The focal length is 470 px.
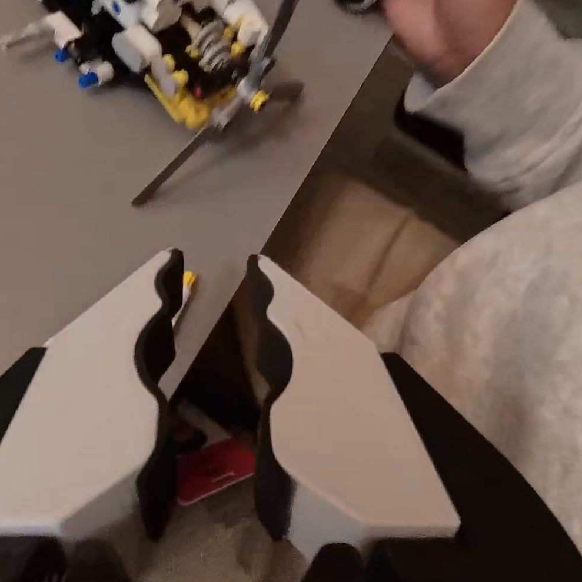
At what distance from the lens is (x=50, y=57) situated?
0.211 meters

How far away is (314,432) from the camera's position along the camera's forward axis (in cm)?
7.8

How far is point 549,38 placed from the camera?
303mm

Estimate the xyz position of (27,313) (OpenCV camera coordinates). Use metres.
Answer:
(-0.096, 0.009, 0.158)

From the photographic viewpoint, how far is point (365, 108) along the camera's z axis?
1.370m

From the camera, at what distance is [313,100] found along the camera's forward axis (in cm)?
26.3

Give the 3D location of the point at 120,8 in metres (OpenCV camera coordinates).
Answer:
(-0.069, -0.112, 0.183)

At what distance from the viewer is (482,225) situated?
4.447ft

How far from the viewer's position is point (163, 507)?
70mm

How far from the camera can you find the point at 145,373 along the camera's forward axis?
0.086m

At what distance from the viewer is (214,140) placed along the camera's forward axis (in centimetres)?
22.6
